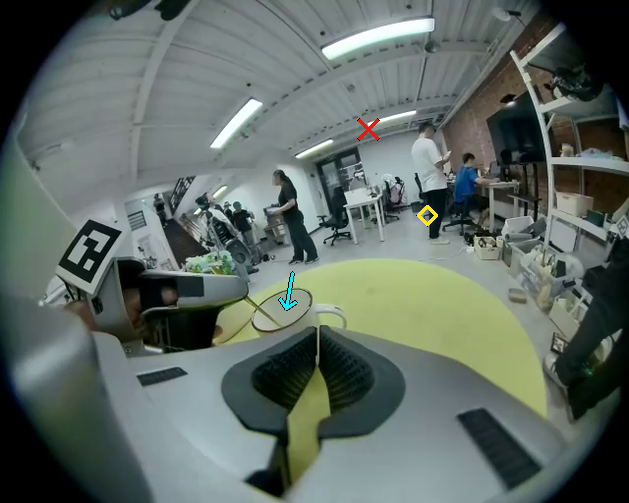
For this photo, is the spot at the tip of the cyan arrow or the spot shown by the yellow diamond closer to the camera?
Should be the spot at the tip of the cyan arrow.
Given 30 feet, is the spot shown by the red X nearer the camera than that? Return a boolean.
True
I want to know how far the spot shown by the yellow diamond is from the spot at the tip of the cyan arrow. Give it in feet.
Around 14.0 feet.
